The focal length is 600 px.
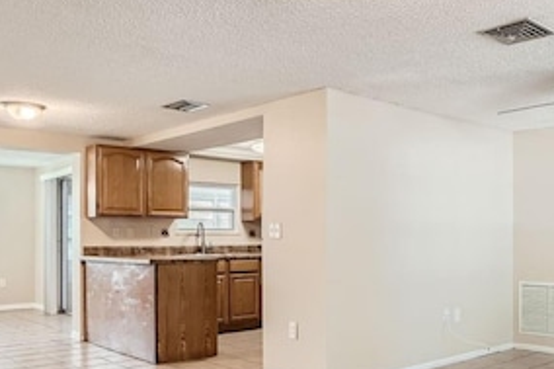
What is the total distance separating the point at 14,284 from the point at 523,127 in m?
8.29

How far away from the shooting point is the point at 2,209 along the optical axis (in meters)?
10.3

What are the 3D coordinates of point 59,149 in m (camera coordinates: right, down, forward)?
(-2.33, -0.36, 7.14)

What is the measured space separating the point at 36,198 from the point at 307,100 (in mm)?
7132

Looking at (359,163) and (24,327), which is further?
(24,327)

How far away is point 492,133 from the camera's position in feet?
19.5

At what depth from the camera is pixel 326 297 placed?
4436 millimetres

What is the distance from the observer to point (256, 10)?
312cm

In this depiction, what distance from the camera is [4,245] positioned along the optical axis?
33.7 ft

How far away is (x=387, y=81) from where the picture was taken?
4.32m

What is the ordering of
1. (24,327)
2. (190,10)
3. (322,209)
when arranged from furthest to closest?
1. (24,327)
2. (322,209)
3. (190,10)

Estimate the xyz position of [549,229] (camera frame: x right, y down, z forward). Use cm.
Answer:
(278, 45, 576)

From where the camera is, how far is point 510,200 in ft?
19.8

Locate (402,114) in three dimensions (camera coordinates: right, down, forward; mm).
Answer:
(1093, -597, 5090)

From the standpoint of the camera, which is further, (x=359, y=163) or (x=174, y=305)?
(x=174, y=305)

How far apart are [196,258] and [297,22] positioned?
10.9 ft

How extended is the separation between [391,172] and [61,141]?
156 inches

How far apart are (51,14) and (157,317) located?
3201 mm

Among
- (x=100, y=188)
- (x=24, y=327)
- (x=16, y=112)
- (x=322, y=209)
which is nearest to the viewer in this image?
(x=322, y=209)

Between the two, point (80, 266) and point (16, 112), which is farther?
point (80, 266)

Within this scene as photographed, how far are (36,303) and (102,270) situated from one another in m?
4.25

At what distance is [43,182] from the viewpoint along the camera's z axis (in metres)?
10.4

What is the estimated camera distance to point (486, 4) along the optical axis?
9.37ft
